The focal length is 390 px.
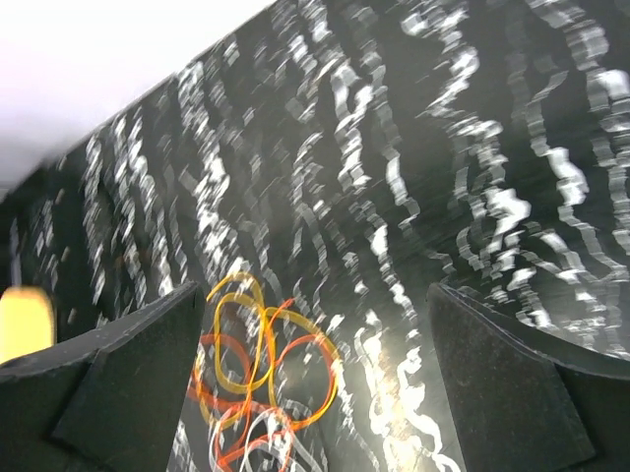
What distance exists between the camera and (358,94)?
16.87 inches

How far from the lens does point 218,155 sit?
0.521 meters

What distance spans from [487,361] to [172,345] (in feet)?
0.295

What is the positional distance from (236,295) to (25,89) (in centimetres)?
41.8

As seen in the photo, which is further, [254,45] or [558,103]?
[254,45]

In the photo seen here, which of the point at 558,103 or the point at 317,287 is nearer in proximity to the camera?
the point at 558,103

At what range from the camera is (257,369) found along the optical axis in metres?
0.464

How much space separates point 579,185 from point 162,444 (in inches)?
14.06

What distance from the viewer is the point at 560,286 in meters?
0.325

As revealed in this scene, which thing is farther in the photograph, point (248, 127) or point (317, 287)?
point (248, 127)

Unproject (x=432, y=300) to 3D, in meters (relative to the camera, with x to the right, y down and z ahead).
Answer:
(0.043, 0.023, 0.147)

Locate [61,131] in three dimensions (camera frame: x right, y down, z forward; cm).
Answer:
(-43.3, -18.4, 64.2)

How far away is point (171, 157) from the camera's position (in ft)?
1.851

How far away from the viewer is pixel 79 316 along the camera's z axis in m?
0.576

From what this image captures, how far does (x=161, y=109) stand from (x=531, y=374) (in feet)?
2.040

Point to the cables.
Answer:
(261, 383)

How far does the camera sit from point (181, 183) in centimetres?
55.0

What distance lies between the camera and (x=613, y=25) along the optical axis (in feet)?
1.053
